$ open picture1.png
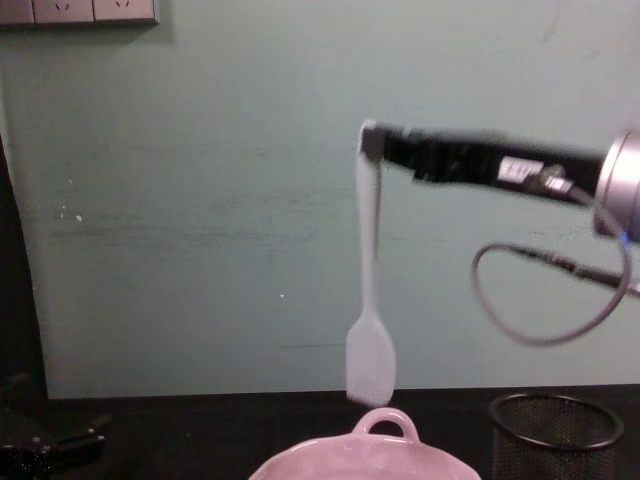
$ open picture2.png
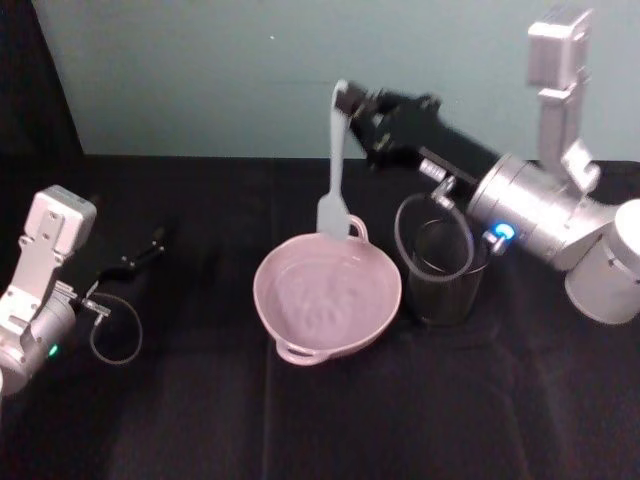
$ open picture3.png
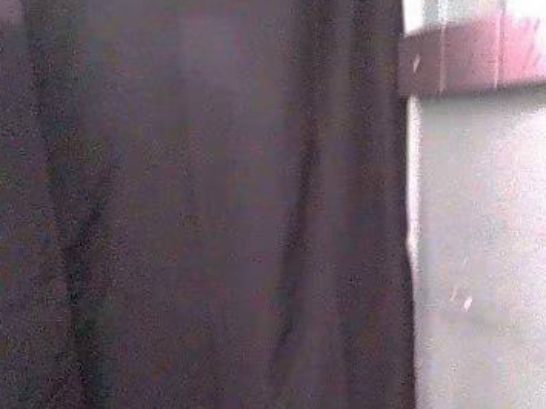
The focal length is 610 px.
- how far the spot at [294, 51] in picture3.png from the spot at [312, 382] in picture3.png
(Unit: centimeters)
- Best guess: 49.6 cm.
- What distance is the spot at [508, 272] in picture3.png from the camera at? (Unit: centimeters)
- It's 78.9 cm away.
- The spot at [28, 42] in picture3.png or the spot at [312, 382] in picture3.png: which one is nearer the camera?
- The spot at [28, 42] in picture3.png, I think.
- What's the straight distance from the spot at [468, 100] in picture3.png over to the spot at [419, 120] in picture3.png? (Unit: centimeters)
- Around 9.1 cm.
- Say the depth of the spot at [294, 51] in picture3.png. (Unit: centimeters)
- Roughly 87.3 cm.
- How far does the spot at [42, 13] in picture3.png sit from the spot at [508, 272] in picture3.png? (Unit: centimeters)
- It comes to 66.6 cm.
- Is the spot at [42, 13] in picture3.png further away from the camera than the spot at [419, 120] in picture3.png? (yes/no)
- no
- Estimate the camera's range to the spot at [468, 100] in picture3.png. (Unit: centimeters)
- Roughly 82.8 cm.
